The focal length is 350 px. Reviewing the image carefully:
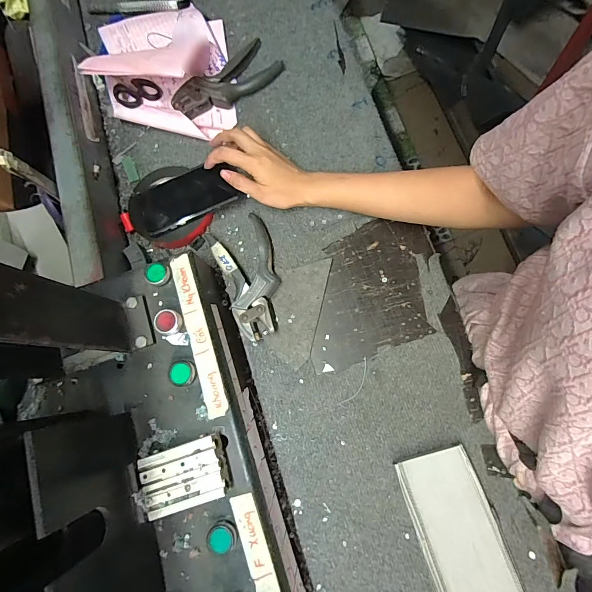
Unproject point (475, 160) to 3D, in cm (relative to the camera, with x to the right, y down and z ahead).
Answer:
(17.3, -13.1, 33.3)

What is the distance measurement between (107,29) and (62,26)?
0.061 meters

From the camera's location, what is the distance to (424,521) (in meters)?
0.377

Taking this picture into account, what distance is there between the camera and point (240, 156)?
449mm

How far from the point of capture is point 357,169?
1.670ft

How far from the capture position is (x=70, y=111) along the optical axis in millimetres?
487

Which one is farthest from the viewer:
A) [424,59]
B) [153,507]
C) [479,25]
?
[424,59]

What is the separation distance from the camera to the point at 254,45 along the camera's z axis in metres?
0.553

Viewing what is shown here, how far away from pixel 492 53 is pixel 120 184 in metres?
1.087

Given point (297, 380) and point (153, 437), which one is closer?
point (153, 437)

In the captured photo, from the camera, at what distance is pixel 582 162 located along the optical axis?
21.6 cm

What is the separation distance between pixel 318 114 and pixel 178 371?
0.424 metres

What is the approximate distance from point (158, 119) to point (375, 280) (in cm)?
40.4

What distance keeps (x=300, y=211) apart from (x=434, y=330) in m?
0.247

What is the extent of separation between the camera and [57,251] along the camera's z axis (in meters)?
0.479

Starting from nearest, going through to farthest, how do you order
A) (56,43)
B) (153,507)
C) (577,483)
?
(577,483) < (153,507) < (56,43)

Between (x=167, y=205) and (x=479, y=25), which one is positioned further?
(x=479, y=25)

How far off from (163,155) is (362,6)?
5.492 ft

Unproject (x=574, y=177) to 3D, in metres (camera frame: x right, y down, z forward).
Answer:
(0.182, -0.078, 0.225)

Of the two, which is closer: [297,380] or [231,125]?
[297,380]

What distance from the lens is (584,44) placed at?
732mm

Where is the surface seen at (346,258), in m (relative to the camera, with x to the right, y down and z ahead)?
(0.071, -0.053, 0.485)

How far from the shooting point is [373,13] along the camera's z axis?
1.639 metres
